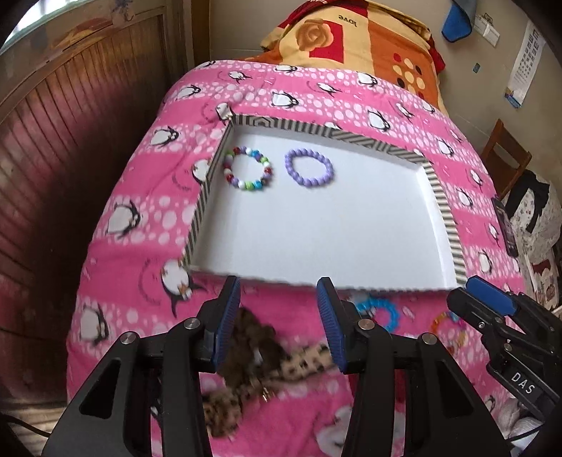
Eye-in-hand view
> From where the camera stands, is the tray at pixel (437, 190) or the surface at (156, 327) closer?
The surface at (156, 327), I think.
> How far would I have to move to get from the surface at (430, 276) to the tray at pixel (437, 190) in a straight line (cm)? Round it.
My estimate is 14 cm.
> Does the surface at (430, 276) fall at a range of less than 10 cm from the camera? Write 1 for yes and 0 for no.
0
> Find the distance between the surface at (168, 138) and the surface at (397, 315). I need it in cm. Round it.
38 cm
